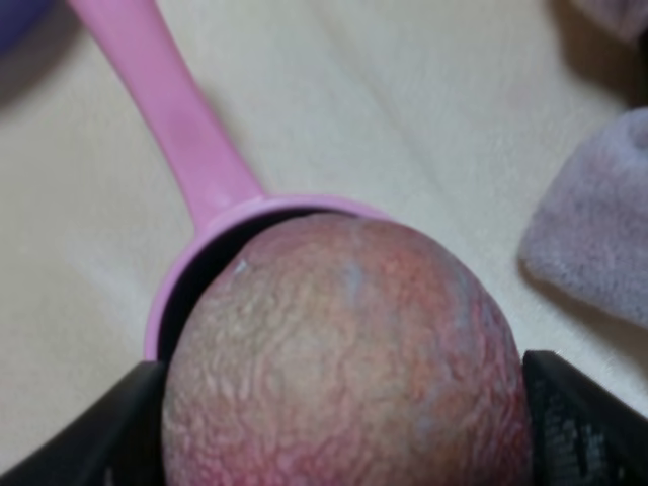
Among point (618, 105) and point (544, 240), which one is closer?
point (544, 240)

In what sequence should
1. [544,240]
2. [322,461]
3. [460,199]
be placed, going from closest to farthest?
[322,461] < [544,240] < [460,199]

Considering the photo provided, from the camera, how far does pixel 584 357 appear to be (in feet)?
0.725

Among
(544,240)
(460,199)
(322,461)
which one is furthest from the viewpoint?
(460,199)

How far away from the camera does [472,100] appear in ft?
0.725

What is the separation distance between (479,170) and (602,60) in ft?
0.193

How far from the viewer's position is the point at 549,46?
22.2 centimetres

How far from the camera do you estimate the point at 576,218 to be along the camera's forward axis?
0.628ft

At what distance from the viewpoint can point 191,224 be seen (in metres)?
0.219

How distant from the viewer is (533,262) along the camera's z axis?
0.205 metres

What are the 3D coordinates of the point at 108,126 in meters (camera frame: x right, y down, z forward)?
(-0.076, -0.041, 0.218)

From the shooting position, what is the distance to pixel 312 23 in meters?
0.220

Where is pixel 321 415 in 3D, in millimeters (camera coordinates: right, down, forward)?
(-1, 23, 83)

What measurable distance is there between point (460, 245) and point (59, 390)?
0.492 feet

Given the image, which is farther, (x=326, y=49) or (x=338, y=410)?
(x=326, y=49)

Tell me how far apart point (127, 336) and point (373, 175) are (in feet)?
0.341

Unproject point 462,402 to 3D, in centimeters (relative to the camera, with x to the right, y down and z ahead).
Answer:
(1.9, 2.3, 8.8)

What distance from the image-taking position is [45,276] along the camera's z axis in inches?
8.57

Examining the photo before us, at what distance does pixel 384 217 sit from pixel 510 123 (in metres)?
0.057

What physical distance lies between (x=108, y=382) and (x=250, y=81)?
11.7 cm

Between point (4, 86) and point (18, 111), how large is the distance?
0.033 ft

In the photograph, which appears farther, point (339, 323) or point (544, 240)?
point (544, 240)

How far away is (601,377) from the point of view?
8.70 inches
